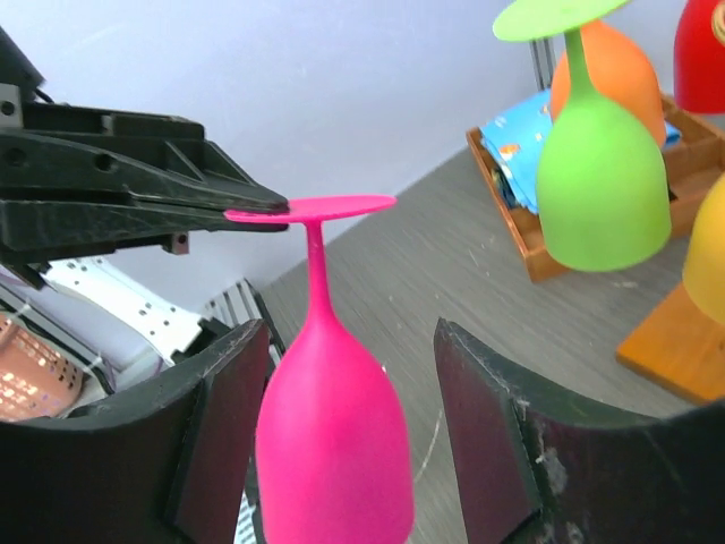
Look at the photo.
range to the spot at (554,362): 18.2 inches
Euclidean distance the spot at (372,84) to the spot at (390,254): 11.9 inches
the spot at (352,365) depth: 8.0 inches
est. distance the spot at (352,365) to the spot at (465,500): 3.9 inches
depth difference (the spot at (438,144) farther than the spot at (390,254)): 6.2 inches
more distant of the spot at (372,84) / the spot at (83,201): the spot at (372,84)
